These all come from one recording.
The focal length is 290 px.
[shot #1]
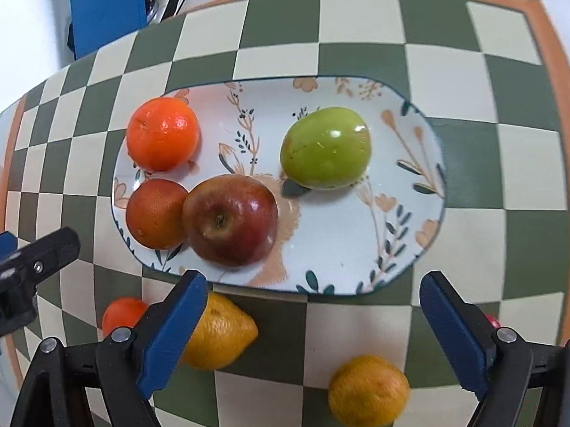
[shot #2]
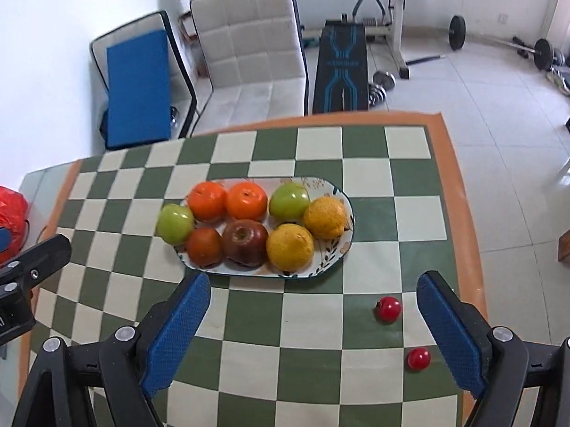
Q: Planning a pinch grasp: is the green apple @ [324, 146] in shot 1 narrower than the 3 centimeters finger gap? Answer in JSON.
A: {"value": false}
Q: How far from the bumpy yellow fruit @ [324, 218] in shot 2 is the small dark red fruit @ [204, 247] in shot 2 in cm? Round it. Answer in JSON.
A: {"value_cm": 16}
